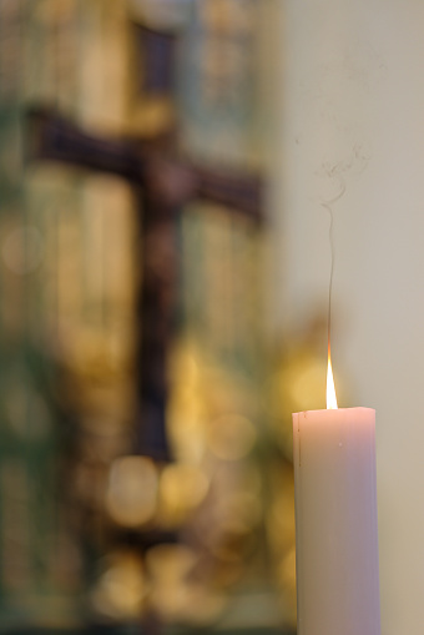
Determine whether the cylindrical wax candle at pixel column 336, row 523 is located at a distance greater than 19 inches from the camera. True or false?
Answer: True
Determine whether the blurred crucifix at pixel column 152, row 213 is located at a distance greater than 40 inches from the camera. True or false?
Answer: True
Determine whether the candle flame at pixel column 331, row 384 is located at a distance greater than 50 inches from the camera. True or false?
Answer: False
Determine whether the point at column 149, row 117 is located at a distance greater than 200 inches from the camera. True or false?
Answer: False
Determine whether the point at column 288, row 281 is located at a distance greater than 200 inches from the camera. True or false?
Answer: False
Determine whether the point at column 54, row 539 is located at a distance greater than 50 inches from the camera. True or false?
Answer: True
